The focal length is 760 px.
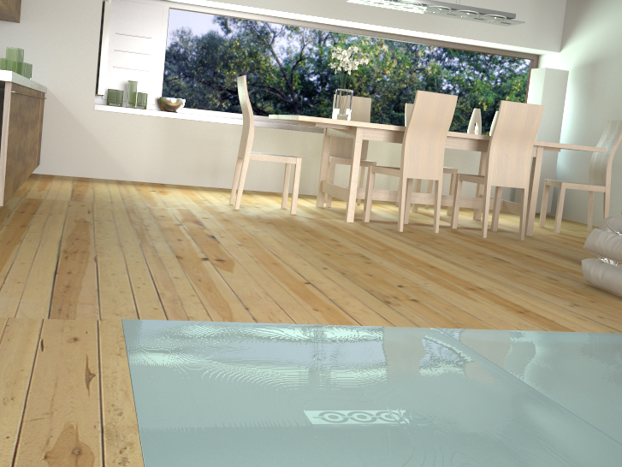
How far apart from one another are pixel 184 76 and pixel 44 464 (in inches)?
259

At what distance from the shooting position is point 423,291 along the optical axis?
3.40 metres

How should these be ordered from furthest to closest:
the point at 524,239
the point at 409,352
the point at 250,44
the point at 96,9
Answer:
the point at 250,44 → the point at 96,9 → the point at 524,239 → the point at 409,352

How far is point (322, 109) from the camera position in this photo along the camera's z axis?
26.5 ft

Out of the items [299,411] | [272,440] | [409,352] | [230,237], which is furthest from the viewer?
[230,237]

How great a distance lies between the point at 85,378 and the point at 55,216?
2.78 meters

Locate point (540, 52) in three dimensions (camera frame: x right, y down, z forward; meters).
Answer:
(2.57, -2.03, 8.43)

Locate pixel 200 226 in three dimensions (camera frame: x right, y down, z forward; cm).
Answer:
(-68, -5, 468)

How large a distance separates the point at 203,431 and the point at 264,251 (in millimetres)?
2408

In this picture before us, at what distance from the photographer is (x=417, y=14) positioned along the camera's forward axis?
775cm

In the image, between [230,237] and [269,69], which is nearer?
[230,237]

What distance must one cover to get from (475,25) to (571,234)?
2684 mm

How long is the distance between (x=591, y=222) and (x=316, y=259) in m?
3.89

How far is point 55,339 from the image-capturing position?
215 centimetres

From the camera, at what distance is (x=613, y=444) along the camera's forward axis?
1815 millimetres

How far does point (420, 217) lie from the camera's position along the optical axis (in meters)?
6.62

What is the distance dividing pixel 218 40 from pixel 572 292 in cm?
503

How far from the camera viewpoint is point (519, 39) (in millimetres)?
8124

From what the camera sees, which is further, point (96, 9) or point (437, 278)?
point (96, 9)

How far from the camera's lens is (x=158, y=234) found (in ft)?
13.7

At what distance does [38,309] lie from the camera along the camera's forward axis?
8.01ft

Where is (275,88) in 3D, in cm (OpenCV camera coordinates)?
(-38, -152, 789)

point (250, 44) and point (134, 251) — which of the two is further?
point (250, 44)
